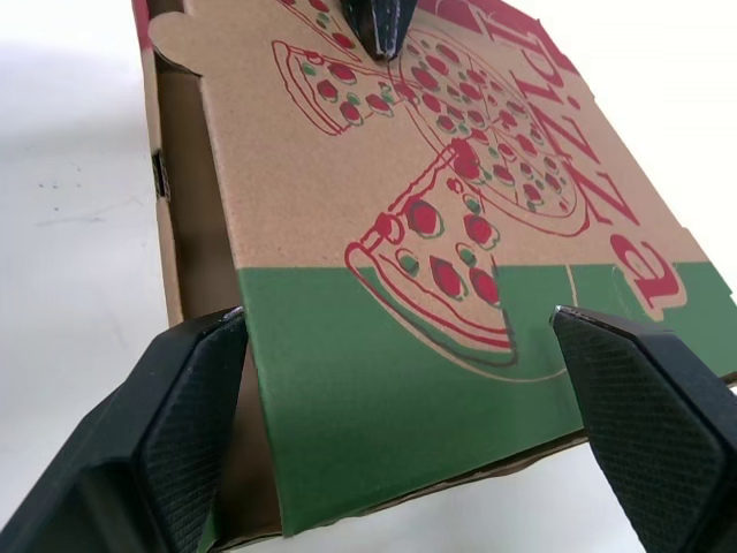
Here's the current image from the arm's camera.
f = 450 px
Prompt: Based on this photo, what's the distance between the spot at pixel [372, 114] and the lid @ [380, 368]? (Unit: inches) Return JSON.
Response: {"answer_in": 3.0}

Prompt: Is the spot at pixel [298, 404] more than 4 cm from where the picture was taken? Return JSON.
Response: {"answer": true}

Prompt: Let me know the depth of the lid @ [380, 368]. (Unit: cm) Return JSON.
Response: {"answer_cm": 9.1}

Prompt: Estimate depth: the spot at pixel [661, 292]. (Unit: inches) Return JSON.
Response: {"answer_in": 6.4}

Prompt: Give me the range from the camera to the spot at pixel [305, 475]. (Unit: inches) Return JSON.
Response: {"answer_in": 2.9}

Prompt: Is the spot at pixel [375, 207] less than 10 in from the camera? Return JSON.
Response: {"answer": true}

